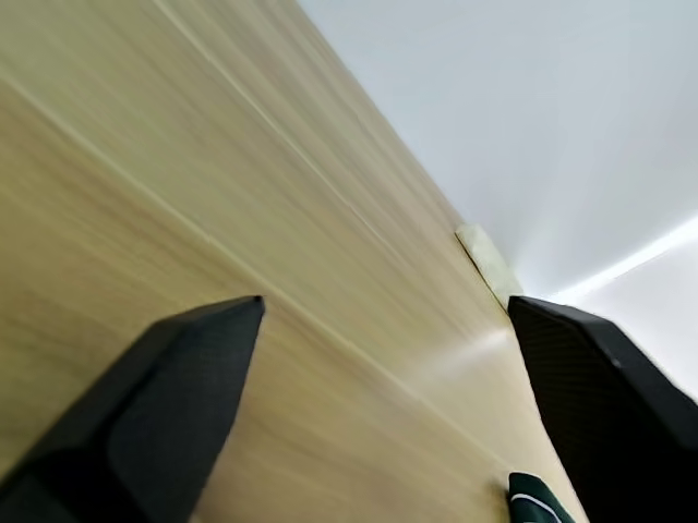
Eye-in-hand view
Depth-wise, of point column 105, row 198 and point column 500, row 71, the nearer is point column 105, row 198.
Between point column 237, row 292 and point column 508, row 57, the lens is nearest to point column 237, row 292.
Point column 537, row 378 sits 8.3 cm from the camera.
